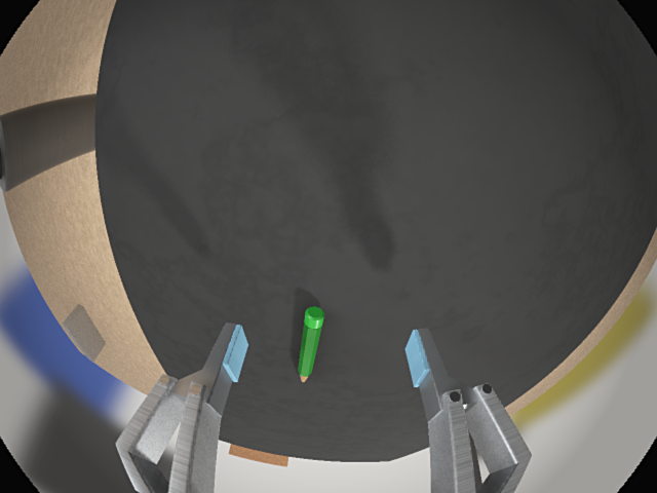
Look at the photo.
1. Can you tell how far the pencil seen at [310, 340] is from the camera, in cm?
It's about 12.7 centimetres away.
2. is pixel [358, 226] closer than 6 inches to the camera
Yep.
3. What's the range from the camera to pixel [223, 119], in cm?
That's 7.7 centimetres.
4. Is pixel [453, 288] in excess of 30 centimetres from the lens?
Nope.
